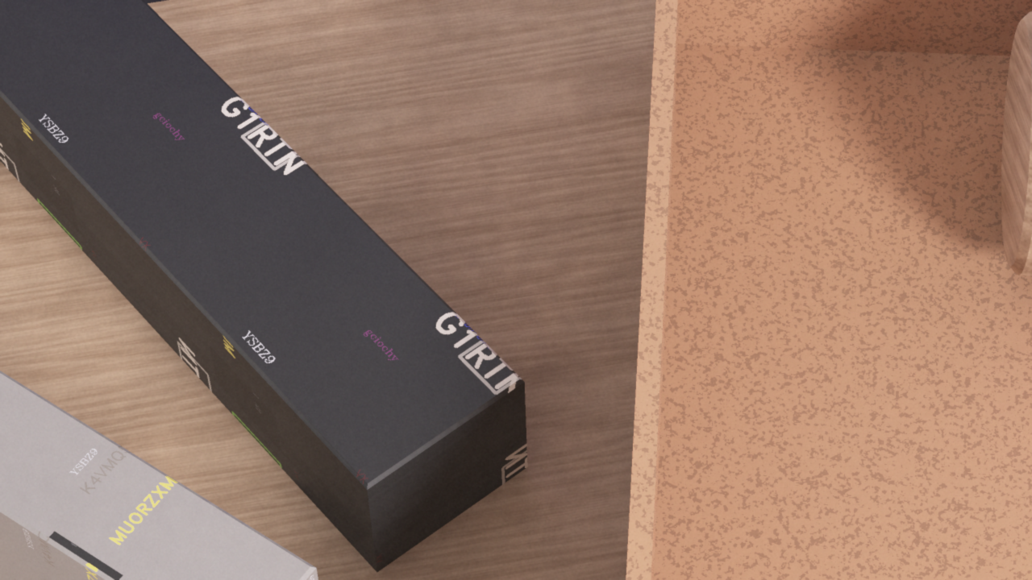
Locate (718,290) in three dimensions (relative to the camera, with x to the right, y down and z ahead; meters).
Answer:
(0.049, 0.000, 0.694)

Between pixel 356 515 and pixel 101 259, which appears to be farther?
pixel 101 259

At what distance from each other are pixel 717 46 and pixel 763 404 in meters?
0.111

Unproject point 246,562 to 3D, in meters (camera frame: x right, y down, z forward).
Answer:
(-0.054, 0.054, 0.575)

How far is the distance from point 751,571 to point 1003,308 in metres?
0.096

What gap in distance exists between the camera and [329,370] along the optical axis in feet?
2.103

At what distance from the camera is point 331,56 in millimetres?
744

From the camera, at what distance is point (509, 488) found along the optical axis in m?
0.665

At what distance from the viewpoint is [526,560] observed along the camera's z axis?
654 millimetres

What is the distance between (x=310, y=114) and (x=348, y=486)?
13.4cm

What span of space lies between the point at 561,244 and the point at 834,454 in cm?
9.0

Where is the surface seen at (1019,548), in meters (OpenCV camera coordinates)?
(0.114, 0.058, 0.649)

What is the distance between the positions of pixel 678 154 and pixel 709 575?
0.398ft

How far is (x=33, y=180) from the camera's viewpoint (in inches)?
27.90

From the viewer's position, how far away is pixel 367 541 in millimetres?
645

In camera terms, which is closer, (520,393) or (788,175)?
(520,393)

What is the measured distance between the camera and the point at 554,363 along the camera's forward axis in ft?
2.249

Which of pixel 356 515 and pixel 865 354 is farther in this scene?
pixel 865 354

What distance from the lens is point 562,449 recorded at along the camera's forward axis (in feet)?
2.202

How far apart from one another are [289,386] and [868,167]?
166 mm

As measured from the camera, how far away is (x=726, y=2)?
72.6 cm
